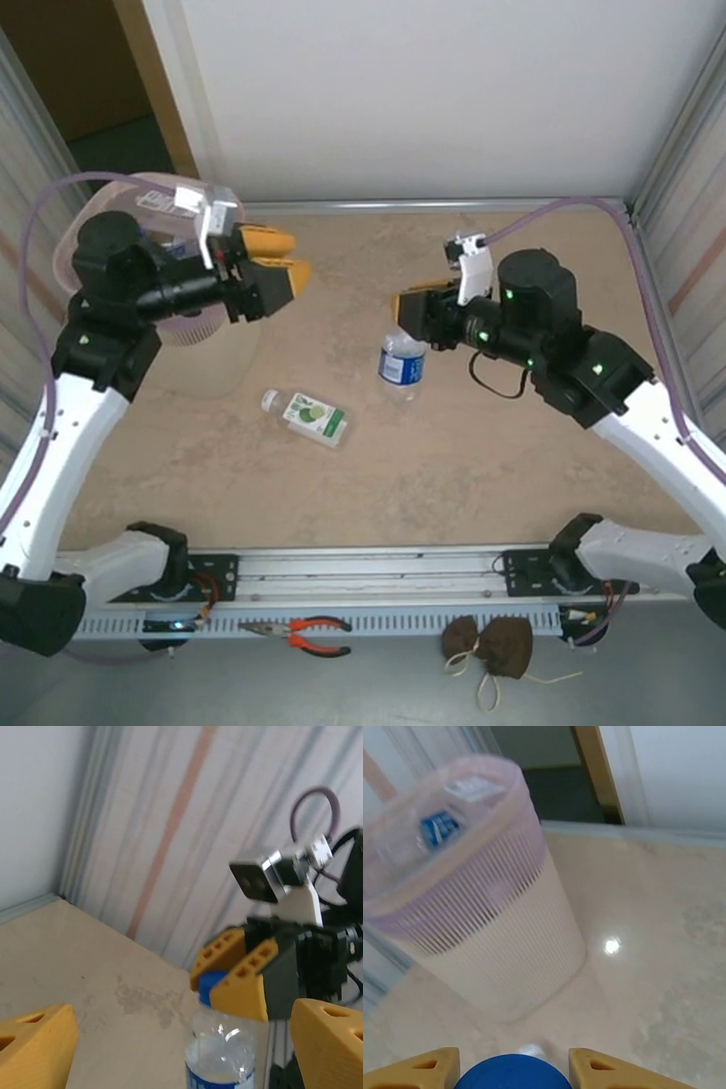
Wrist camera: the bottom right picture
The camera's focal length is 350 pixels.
Q: How broad is the bin located at (489, 921)?
A: Best guess: 20.7 centimetres.
Q: What is the true length of the bin located at (489, 921), not its size in pixels?
A: About 36.4 centimetres.
